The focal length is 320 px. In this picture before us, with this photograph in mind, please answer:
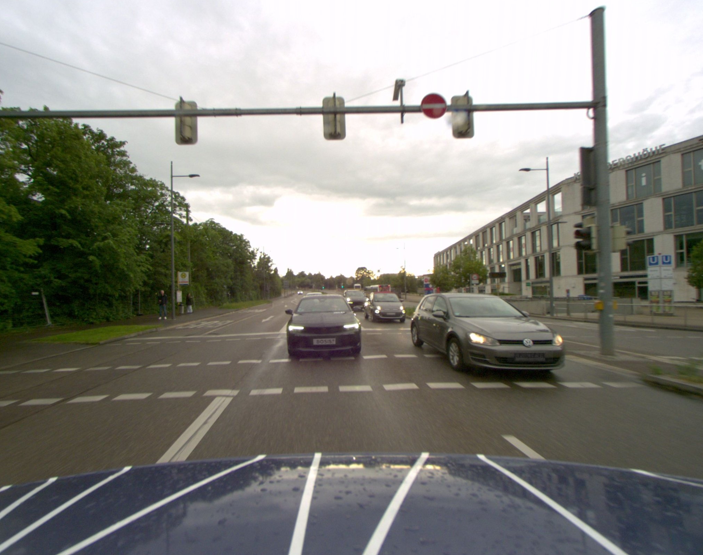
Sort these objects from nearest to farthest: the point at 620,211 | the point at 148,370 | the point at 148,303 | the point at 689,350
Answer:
1. the point at 148,370
2. the point at 689,350
3. the point at 148,303
4. the point at 620,211

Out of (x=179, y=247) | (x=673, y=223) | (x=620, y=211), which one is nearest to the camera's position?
(x=179, y=247)

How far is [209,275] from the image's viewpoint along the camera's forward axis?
136 feet

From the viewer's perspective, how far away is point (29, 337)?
11.7 m

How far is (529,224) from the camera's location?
58.6 m

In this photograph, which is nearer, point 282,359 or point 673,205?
point 282,359

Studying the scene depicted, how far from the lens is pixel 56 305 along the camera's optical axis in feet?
47.1

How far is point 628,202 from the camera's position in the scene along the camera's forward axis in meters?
39.1

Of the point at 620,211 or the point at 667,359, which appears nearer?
the point at 667,359

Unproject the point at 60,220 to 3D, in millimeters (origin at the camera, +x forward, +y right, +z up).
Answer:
(14697, -14795, 2894)

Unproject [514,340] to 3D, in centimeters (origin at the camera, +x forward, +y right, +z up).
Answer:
(577, 275, -111)

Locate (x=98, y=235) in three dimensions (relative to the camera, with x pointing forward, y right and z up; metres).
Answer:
(15.70, -13.61, 2.24)

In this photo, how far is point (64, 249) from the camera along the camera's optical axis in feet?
49.2

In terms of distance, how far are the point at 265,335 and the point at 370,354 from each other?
5840 mm

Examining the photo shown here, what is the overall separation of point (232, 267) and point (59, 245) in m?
32.2

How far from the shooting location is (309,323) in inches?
270

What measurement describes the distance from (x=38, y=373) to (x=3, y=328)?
7.91 m

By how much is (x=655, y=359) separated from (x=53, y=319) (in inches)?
901

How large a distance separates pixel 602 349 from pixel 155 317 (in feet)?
79.4

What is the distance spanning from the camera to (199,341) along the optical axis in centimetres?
1120

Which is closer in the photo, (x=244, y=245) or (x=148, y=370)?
(x=148, y=370)

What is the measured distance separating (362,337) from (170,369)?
6067 millimetres

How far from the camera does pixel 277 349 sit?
911 cm
